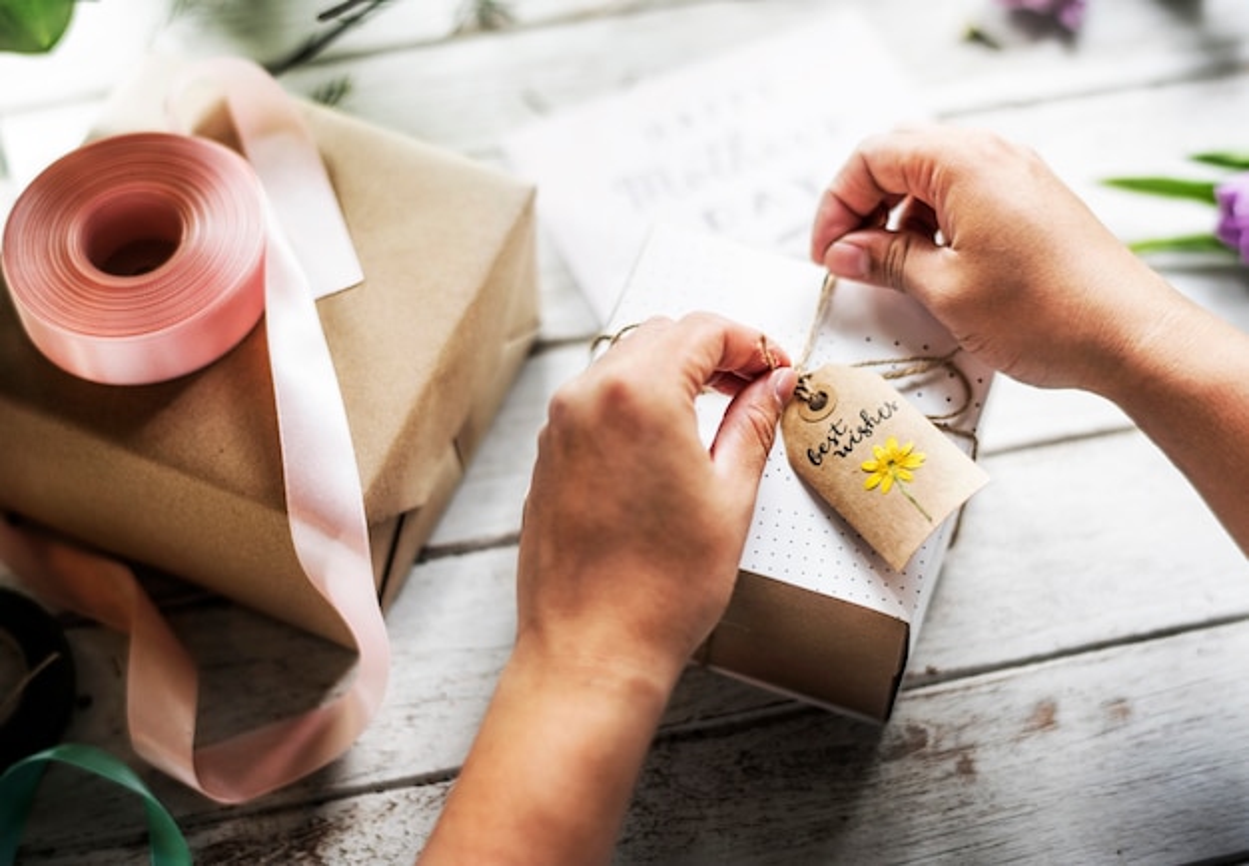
the camera and the gift tag located at (876, 459) more than 30 centimetres apart?
Yes.
Work out how far the spot at (1146, 404) is from the camera's viewpoint.
57.8 centimetres.
is the spot at (617, 378) more distant from the lens than the spot at (1186, 599)
No.
Range to the spot at (164, 160)?
58.6 centimetres.
How far are the spot at (617, 378) and the gift tag located at (876, 459) from each other?
8.4 centimetres.
Estimate, in the real 3D scene, the distance from the spot at (1146, 404) to the spot at (164, 160).
31.2 centimetres.
